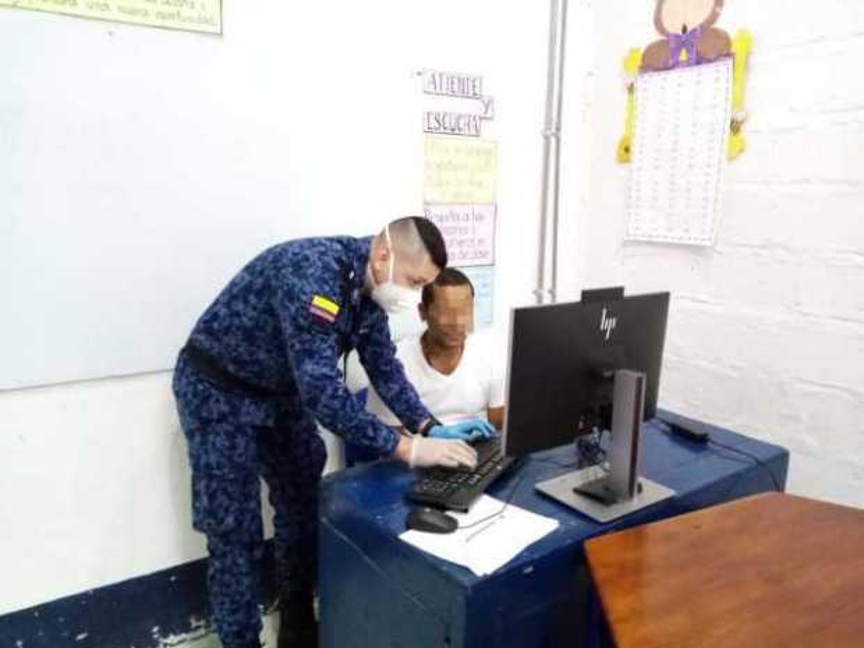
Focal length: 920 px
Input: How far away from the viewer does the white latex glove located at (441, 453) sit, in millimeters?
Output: approx. 2331mm
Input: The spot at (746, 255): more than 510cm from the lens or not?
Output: no
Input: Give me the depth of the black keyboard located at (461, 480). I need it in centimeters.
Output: approx. 226.5cm
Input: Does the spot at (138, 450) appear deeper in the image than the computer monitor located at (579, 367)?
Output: yes
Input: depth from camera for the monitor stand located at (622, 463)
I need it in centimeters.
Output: approx. 219.0cm
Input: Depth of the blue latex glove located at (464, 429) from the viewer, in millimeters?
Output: approx. 2599mm
